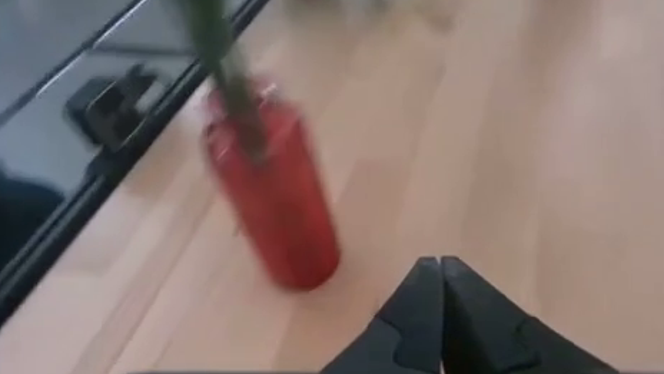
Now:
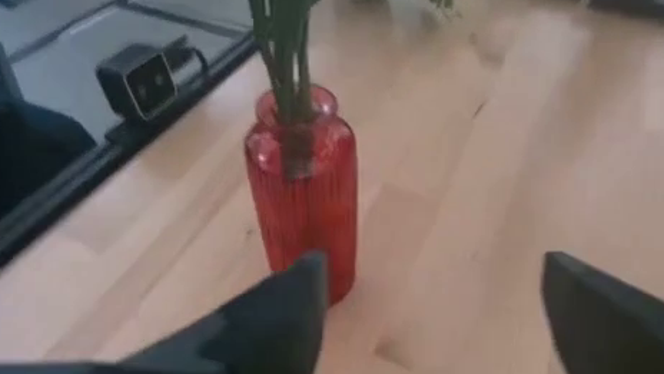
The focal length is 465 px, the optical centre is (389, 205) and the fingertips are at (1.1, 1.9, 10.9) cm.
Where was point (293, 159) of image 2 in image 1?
[249, 149]
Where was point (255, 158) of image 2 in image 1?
[216, 156]
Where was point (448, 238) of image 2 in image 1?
[423, 199]
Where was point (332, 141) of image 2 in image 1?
[281, 123]
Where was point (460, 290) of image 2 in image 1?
[440, 245]
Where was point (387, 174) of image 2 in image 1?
[356, 150]
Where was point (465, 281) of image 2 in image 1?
[445, 236]
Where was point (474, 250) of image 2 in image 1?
[447, 207]
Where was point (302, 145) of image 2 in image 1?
[254, 134]
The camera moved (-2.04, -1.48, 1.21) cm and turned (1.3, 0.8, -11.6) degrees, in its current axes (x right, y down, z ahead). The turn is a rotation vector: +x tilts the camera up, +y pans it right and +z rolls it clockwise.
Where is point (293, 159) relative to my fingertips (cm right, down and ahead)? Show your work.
Match in image 1: (249, 149)
Lens distortion: small
Corrected for the turn = (249, 149) rotated by (-1.3, -0.8, 11.6) degrees = (255, 132)
Parallax in x = 255 - 293 = -38 px
Pixels from centre = 255 - 389 = -134 px
Depth = (focal length * move right - pixels from centre * move ahead) / parallax = (465 * (-2.04) - (-134) * 1.21) / (-38) = (-948.6 - (-162.14)) / (-38) = -786.46 / (-38) = 20.7 cm
Right of the camera = (x - centre x) * depth / focal length = (293 - 389) * 20.7 / 465 = -4.3 cm
Down from the camera = (y - centre y) * depth / focal length = (159 - 205) * 20.7 / 465 = -2.0 cm
Offset = (right, down, depth) - fingertips = (-4.3, -2.0, 20.7) - (1.1, 1.9, 10.9) = (-5.4, -3.9, 9.8) cm
Between the fingers? no
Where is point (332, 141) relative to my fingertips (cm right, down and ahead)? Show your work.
Match in image 1: (281, 123)
Lens distortion: small
Corrected for the turn = (281, 123) rotated by (-1.3, -0.8, 11.6) degrees = (292, 113)
Parallax in x = 292 - 332 = -40 px
Pixels from centre = 292 - 389 = -97 px
Depth = (focal length * move right - pixels from centre * move ahead) / parallax = (465 * (-2.04) - (-97) * 1.21) / (-40) = (-948.6 - (-117.37)) / (-40) = -831.23 / (-40) = 20.8 cm
Right of the camera = (x - centre x) * depth / focal length = (332 - 389) * 20.8 / 465 = -2.5 cm
Down from the camera = (y - centre y) * depth / focal length = (141 - 205) * 20.8 / 465 = -2.9 cm
Offset = (right, down, depth) - fingertips = (-2.5, -2.9, 20.8) - (1.1, 1.9, 10.9) = (-3.6, -4.8, 9.9) cm
Between the fingers? no
